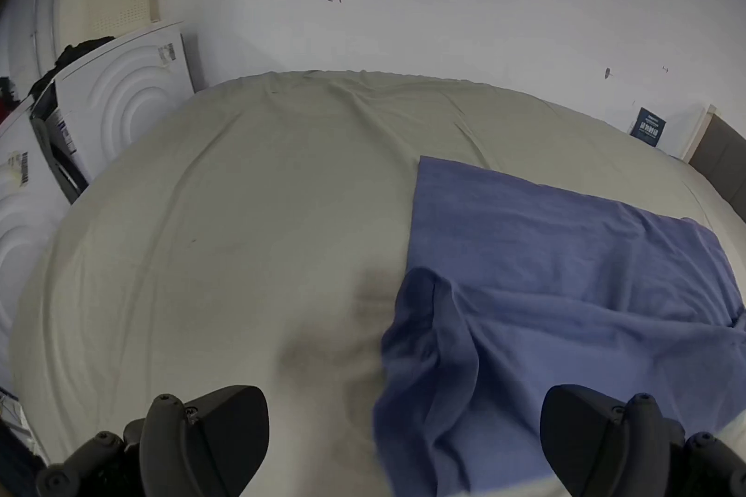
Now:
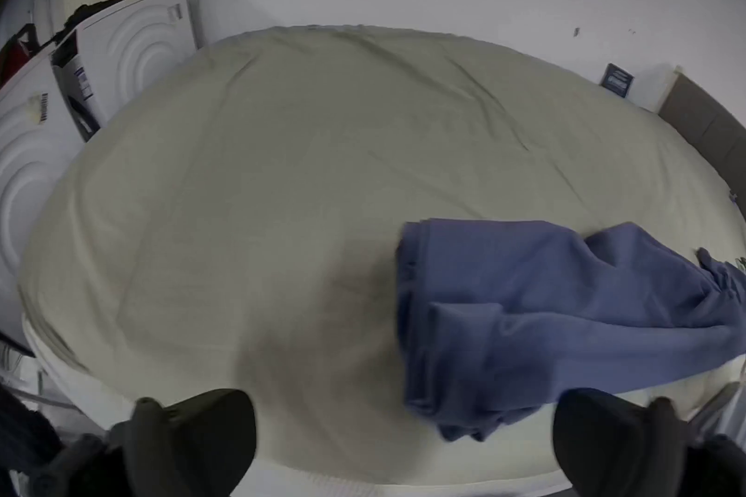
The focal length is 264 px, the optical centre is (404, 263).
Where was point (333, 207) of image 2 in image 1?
hidden
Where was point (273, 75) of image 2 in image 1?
[209, 163]
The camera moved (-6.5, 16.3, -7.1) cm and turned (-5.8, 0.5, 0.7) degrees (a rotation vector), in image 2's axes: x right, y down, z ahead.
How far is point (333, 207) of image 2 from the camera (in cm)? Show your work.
Match in image 1: hidden, so can't triangulate
Depth ~ 21.2 cm
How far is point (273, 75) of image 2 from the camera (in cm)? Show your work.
Match in image 1: (209, 163)
Lens distortion: too large to triangulate
Depth ~ 36.9 cm
